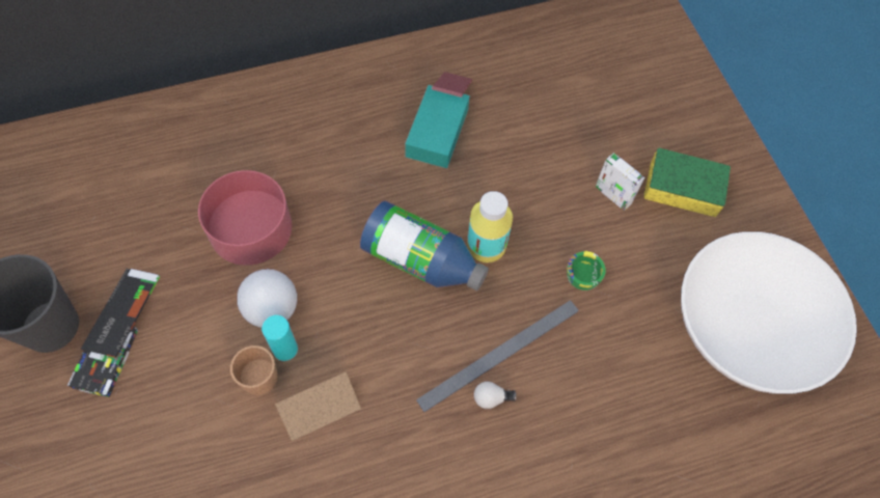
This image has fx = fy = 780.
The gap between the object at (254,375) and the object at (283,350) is 0.005 meters.
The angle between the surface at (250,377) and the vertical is 90 deg.
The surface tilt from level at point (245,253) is 90 deg.
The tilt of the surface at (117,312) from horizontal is 10 deg.
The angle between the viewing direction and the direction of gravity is 26 deg.
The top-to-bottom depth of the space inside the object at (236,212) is 0.045 meters.
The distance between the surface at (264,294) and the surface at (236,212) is 0.158 meters.
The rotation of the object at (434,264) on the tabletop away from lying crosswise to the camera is 28 deg.
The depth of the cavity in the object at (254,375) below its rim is 0.035 meters.
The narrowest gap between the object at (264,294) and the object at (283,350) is 0.006 meters.
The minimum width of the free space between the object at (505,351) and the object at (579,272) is 0.019 meters.
